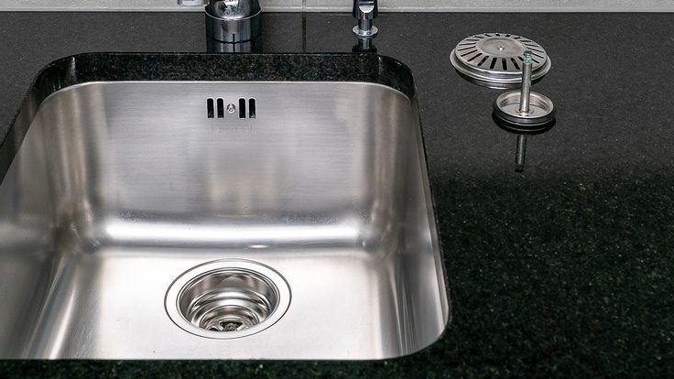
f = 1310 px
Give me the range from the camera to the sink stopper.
101.4 cm
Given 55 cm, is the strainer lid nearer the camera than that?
no
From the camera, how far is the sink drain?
106.2 cm
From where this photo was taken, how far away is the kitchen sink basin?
111.2 cm
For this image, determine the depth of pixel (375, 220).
110.0 cm
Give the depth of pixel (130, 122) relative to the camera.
112.0 cm
